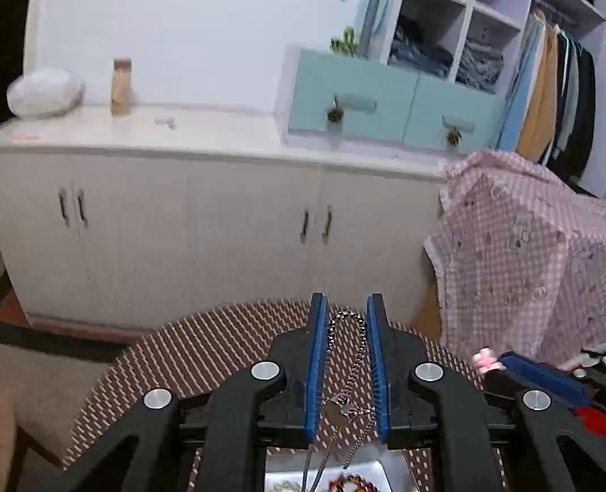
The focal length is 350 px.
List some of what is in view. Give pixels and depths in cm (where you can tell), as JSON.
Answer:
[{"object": "pink checked cover", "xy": [545, 253], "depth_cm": 72.3}, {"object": "brown dotted cloth", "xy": [209, 350], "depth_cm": 44.7}, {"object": "silver ball chain", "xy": [362, 331]}]

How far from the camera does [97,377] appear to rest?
3.451ft

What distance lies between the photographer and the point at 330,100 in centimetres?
94.2

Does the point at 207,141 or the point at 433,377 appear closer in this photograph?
the point at 433,377

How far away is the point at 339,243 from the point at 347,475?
0.828 metres

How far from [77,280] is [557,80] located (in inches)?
71.99

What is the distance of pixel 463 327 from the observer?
1.038m

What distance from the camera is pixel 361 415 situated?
395 millimetres

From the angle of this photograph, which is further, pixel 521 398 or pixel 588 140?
pixel 588 140

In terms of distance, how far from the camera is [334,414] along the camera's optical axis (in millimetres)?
393

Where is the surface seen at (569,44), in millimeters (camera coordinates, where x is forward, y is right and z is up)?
(874, 981, 749)

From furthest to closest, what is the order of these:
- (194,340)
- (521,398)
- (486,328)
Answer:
1. (486,328)
2. (194,340)
3. (521,398)

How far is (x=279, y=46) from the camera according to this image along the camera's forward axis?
114.2 centimetres

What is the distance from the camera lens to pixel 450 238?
1.100 m

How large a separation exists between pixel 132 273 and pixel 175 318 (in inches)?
8.89

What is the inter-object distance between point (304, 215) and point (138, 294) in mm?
622

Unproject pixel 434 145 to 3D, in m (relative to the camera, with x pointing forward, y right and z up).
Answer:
(1.071, 0.431, 0.329)

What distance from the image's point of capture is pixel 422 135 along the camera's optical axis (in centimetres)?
104.6
